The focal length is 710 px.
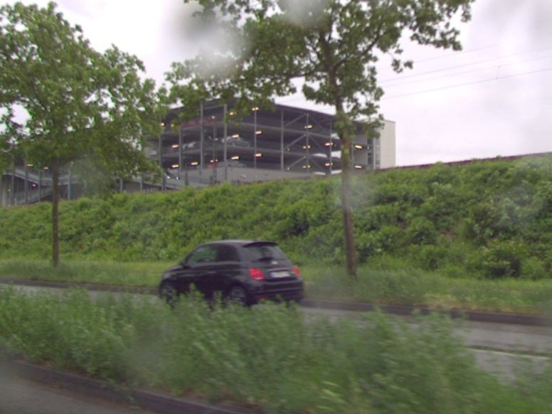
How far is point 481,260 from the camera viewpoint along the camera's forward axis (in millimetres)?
27217

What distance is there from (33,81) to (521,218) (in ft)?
67.5

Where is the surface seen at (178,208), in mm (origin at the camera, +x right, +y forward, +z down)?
(-6687, 50302, 127)

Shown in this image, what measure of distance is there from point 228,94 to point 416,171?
24199 mm

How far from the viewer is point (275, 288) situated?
13.5 m

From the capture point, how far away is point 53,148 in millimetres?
26217

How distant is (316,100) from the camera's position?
17.8 m

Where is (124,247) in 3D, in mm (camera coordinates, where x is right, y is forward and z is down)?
(-10278, 49648, 2684)

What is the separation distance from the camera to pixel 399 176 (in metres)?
40.0

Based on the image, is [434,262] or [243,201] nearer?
[434,262]

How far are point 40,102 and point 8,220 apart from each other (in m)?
50.8

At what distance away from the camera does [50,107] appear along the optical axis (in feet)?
90.7

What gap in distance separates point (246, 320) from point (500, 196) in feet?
91.0

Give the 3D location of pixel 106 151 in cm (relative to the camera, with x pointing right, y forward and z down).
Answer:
(-637, 2763, -202)

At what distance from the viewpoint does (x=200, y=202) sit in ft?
163

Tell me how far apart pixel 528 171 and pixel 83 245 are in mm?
33887

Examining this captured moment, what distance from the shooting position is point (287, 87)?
21.4 meters

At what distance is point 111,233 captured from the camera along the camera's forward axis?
53.8 meters

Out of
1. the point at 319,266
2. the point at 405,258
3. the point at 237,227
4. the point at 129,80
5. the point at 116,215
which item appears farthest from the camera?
the point at 116,215

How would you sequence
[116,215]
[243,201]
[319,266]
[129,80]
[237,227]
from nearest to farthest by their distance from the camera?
1. [319,266]
2. [129,80]
3. [237,227]
4. [243,201]
5. [116,215]

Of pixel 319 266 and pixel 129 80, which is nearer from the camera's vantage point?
pixel 319 266

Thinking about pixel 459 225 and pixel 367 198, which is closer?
pixel 459 225

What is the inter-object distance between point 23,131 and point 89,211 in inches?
1317
